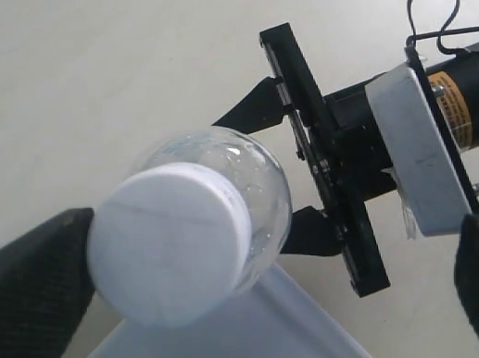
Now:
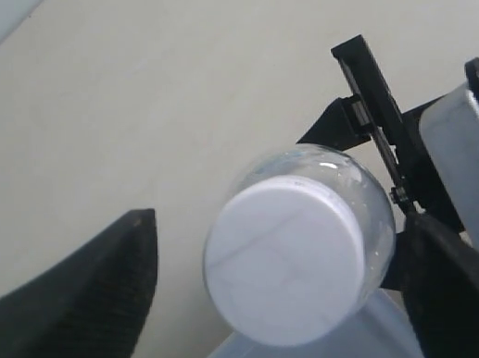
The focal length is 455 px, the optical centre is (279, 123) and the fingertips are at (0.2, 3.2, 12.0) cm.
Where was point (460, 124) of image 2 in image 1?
[403, 94]
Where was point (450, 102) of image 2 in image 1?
[394, 77]
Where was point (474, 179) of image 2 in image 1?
[411, 141]
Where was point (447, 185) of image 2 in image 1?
[389, 146]
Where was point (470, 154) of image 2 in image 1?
[410, 119]
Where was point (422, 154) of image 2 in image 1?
[349, 129]
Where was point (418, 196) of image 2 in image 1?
[340, 167]
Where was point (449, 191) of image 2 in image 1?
[391, 151]
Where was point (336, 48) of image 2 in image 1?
[264, 32]
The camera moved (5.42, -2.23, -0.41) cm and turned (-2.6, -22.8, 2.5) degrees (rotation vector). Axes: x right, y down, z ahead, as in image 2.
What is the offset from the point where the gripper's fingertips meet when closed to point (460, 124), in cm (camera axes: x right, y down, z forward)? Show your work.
Match in image 1: (403, 94)
Lens distortion: small
With the camera's turn undone = (403, 94) rotated by (2.6, 22.8, -2.5) degrees = (634, 53)
Parallax in x = 634 − 460 = 174 px
Pixels from centre = 634 − 279 = 355 px
Depth = (focal length × move right − pixels from centre × move ahead) / parallax = (455 × 5.42 − 355 × (-0.41)) / 174 = (2466.1 − (-145.55)) / 174 = 2611.65 / 174 = 15.0 cm
Right of the camera = (x − centre x) × depth / focal length = (460 − 279) × 15.0 / 455 = 6.0 cm
Down from the camera = (y − centre y) × depth / focal length = (124 − 123) × 15.0 / 455 = 0.0 cm
Offset = (right, down, depth) − fingertips = (6.0, 0.0, 15.0) − (0.2, 3.2, 12.0) = (5.8, -3.2, 3.0) cm
Between the fingers? no
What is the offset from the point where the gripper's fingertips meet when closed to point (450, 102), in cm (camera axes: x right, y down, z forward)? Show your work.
Match in image 1: (394, 77)
Lens distortion: small
With the camera's turn undone = (394, 77) rotated by (2.6, 22.8, -2.5) degrees = (620, 33)
Parallax in x = 620 − 450 = 170 px
Pixels from centre = 620 − 279 = 341 px
Depth = (focal length × move right − pixels from centre × move ahead) / parallax = (455 × 5.42 − 341 × (-0.41)) / 170 = (2466.1 − (-139.81)) / 170 = 2605.91 / 170 = 15.3 cm
Right of the camera = (x − centre x) × depth / focal length = (450 − 279) × 15.3 / 455 = 5.8 cm
Down from the camera = (y − centre y) × depth / focal length = (102 − 123) × 15.3 / 455 = -0.7 cm
Offset = (right, down, depth) − fingertips = (5.8, -0.7, 15.3) − (0.2, 3.2, 12.0) = (5.6, -3.9, 3.3) cm
Between the fingers? no
